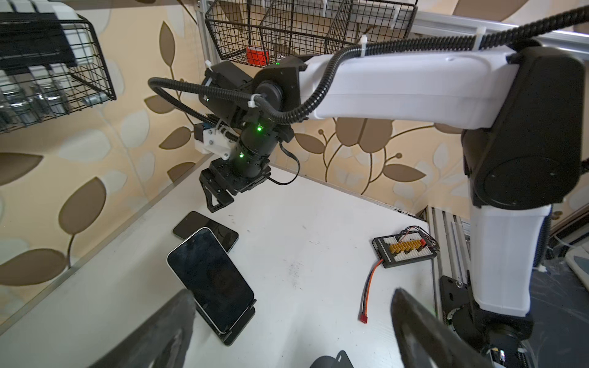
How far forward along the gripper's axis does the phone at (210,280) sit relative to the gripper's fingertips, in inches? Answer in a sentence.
Along the tool axis, the phone at (210,280) sits beyond the tool tip by 6.1 inches.
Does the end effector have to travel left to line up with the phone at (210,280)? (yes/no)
Yes.
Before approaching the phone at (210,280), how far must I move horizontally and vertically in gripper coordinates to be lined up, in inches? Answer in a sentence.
To center the phone at (210,280) on the tool axis, the gripper moves 5.0 inches left and 7.0 inches down.
